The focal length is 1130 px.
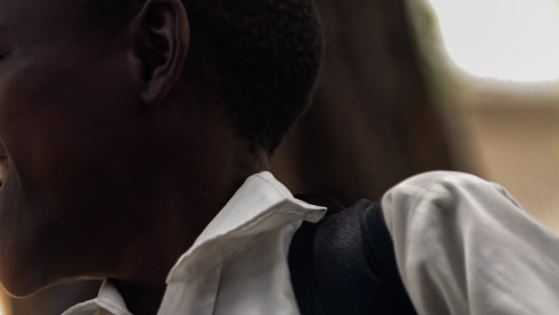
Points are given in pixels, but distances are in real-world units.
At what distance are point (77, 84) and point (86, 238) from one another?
21 cm

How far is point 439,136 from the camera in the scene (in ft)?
12.5

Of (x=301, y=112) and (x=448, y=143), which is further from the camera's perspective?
(x=448, y=143)

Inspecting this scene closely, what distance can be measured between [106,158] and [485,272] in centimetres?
54

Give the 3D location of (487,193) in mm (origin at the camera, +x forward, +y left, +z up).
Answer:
(1418, -259, -45)

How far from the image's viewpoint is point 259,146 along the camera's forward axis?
1692 millimetres

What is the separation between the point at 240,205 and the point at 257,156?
0.18 m

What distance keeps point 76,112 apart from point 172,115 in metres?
0.14

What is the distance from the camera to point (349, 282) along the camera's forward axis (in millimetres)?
1401

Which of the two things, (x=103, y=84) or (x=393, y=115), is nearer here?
(x=103, y=84)

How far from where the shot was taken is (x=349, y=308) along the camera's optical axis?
1.38m

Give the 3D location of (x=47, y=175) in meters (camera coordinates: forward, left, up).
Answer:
(1.54, 0.32, -0.02)

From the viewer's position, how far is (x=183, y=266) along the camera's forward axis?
58.3 inches

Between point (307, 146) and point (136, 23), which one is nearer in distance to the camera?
point (136, 23)

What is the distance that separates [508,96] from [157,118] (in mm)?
12781

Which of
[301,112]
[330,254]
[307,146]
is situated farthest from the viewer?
[307,146]

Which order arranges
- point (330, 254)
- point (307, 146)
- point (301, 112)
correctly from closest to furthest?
point (330, 254) < point (301, 112) < point (307, 146)

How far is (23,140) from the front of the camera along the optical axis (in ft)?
5.08

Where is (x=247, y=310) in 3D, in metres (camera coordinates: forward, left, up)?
(1.46, 0.04, -0.20)

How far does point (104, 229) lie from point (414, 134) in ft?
7.63

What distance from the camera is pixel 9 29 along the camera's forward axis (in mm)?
1609

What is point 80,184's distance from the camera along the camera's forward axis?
1.54 meters

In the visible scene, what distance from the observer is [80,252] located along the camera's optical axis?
1.56 m
